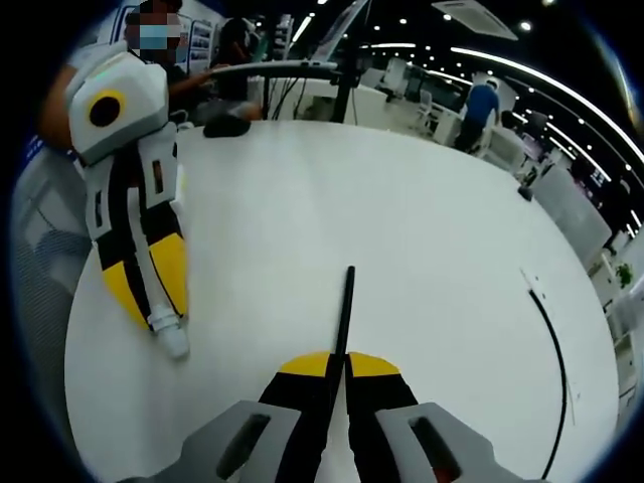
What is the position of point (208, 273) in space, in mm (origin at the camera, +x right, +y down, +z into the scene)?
(-99, 18, 151)

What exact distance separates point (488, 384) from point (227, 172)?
37.6 centimetres

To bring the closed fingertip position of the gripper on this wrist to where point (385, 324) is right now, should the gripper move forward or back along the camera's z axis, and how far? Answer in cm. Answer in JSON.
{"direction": "forward", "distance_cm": 2.5}

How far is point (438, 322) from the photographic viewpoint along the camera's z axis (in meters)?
0.156

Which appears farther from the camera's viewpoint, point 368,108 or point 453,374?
point 368,108

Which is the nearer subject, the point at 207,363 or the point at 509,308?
the point at 207,363

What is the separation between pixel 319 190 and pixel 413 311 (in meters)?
0.170

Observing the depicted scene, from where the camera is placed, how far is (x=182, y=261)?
4.17 inches

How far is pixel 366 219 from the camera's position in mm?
226

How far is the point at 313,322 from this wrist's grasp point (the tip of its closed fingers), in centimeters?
2.7

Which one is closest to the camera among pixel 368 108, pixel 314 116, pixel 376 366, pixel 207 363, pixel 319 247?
pixel 376 366

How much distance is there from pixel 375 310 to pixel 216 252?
5.54 inches

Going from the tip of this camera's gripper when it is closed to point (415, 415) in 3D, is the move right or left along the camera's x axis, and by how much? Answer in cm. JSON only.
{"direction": "right", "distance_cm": 2.2}

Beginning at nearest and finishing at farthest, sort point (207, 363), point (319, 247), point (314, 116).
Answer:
point (207, 363) < point (319, 247) < point (314, 116)

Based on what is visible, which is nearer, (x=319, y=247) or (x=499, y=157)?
(x=319, y=247)

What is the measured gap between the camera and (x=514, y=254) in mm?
250

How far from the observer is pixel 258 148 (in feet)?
1.007

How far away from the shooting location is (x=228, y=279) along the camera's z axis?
0.152 metres

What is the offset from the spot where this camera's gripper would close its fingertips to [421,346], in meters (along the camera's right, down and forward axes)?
(0.065, 0.011, 0.015)

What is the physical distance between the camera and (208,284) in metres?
0.145

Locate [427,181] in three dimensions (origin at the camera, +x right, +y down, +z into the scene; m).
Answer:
(0.166, -0.120, 0.329)

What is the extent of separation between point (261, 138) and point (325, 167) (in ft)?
0.514

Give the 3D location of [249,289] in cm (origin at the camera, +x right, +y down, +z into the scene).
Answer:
(-6.2, 2.9, 15.0)

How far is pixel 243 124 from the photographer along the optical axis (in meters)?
0.331

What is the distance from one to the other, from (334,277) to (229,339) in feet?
0.308

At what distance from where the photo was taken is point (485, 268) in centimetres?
21.2

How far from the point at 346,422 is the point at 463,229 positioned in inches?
10.59
